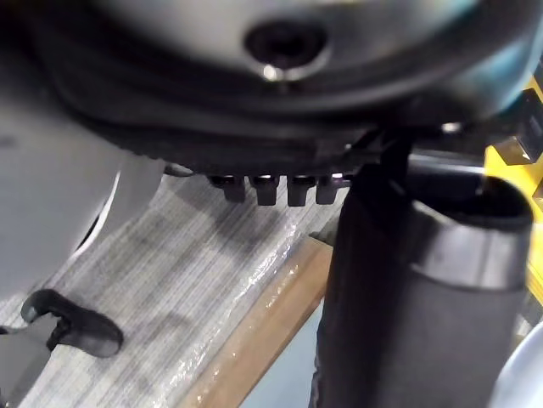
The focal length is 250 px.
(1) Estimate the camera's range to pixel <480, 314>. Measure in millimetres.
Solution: Around 45 millimetres.
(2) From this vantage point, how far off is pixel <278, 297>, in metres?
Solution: Around 0.555 metres.
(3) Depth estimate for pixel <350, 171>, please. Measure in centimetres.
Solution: Around 7.0 centimetres.
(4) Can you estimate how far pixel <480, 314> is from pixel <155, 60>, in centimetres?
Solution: Around 7.2 centimetres.
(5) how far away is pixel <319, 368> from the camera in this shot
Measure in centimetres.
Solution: Around 8.0 centimetres.
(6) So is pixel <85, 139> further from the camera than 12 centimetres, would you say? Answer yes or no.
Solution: No.
